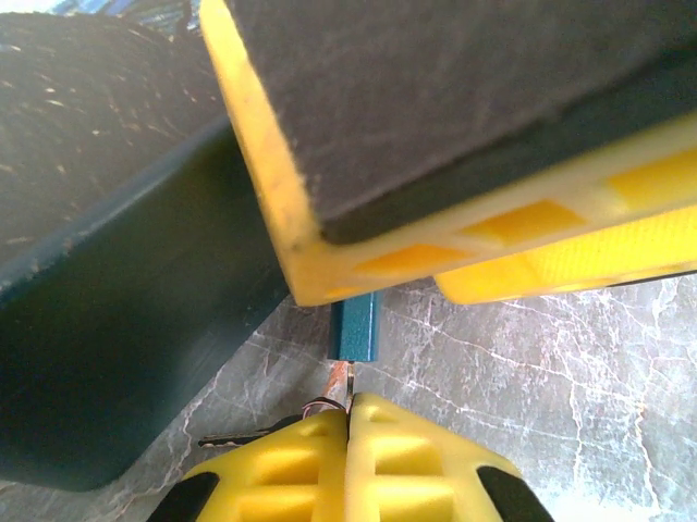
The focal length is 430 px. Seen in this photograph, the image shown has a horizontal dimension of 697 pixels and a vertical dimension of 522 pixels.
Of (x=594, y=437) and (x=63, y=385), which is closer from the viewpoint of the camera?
(x=63, y=385)

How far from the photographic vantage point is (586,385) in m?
0.12

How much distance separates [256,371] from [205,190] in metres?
0.07

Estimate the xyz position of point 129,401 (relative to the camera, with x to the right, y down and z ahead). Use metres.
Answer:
(-0.041, 0.027, 0.082)

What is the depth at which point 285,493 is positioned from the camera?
0.194 ft

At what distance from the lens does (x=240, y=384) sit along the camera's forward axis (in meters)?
0.11

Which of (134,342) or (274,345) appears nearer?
(134,342)

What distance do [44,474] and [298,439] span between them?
4.5 centimetres

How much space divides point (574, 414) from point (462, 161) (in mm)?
108

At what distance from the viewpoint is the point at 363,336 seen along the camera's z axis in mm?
93

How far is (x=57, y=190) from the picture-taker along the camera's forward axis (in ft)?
0.17

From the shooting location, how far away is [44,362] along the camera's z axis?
0.06 meters

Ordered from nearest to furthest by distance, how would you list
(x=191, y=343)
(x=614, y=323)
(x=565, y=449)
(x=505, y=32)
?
(x=505, y=32) < (x=191, y=343) < (x=565, y=449) < (x=614, y=323)

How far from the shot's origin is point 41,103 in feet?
0.19

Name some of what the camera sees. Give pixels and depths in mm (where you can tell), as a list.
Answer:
- padlock (355, 326): 93 mm
- key (280, 427)

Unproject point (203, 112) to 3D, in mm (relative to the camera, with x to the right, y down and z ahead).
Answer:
(-20, -21, 60)

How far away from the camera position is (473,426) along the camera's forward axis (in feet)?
0.37

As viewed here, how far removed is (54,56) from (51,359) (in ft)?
0.15
